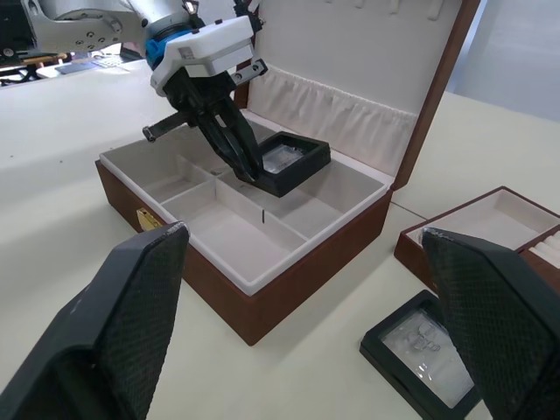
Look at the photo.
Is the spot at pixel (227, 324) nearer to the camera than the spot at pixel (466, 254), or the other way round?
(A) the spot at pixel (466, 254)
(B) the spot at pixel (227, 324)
A
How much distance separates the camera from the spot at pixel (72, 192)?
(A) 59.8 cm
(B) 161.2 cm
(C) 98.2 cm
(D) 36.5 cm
D
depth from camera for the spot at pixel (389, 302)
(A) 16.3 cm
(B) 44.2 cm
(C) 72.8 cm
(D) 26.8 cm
D
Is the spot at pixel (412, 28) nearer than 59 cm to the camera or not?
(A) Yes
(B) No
A
